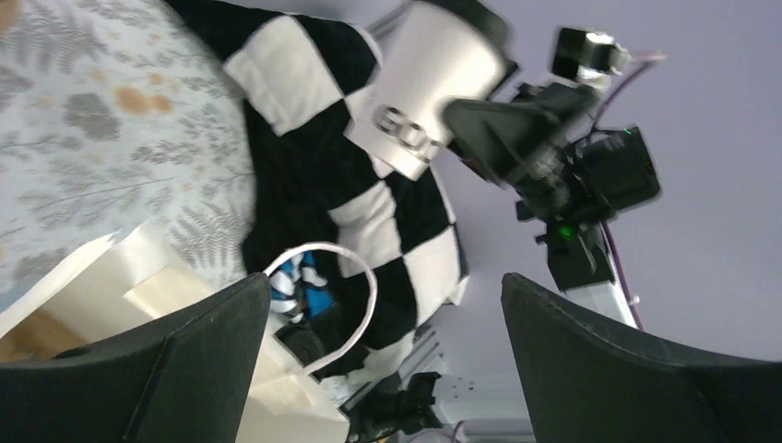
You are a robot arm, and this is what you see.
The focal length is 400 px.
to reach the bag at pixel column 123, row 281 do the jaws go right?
no

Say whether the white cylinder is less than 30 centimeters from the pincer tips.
yes

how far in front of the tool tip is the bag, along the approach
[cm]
around 4.7 centimeters

